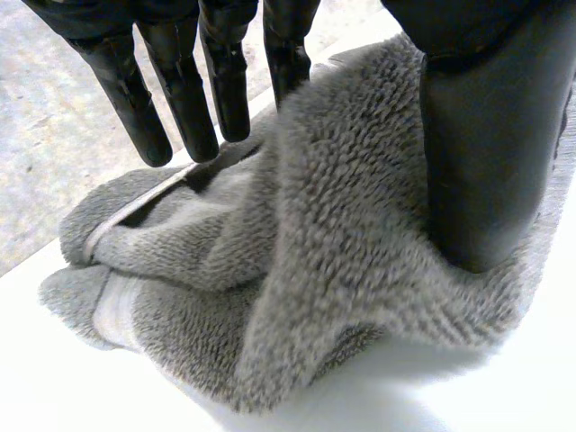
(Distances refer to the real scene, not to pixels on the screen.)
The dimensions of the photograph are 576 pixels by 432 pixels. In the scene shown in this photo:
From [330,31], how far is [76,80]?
0.535 metres

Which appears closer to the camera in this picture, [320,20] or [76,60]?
[76,60]

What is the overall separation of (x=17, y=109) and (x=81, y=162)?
101 mm

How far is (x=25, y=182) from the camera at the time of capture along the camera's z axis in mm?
498

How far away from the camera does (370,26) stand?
2.621 feet

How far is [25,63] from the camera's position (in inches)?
18.87

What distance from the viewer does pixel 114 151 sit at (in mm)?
560

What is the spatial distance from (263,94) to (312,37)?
19.7 cm

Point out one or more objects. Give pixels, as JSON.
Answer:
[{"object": "towel", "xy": [333, 244]}]

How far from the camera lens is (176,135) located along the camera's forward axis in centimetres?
61.7

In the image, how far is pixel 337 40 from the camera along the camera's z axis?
0.804 m

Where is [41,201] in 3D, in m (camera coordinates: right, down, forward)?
(-0.361, -0.026, 0.512)

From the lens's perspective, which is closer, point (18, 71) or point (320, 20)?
point (18, 71)

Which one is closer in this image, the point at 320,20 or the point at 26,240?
the point at 26,240

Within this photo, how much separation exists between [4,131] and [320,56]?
1.911 feet

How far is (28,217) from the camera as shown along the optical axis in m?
0.506

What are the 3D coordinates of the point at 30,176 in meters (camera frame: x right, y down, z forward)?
(-0.369, -0.060, 0.500)

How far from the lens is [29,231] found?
0.508 meters
